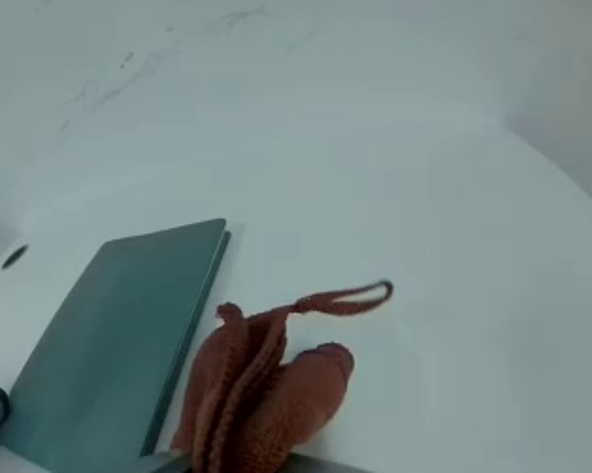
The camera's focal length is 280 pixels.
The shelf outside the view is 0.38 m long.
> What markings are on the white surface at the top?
It has thin, faint grey streaks, like marble veining.
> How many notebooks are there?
There is one notebook.
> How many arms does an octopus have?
An octopus has eight arms.
> What is the Euclidean distance between the notebook located at (117, 334) and point (372, 413) in cm? Just the number.
16.2
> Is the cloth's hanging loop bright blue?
No, the loop is reddish-brown.
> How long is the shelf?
The shelf is 0.38 m long.
> camera distance: the cloth located at (251, 394) less than point (234, 117)? (Y/N)
Y
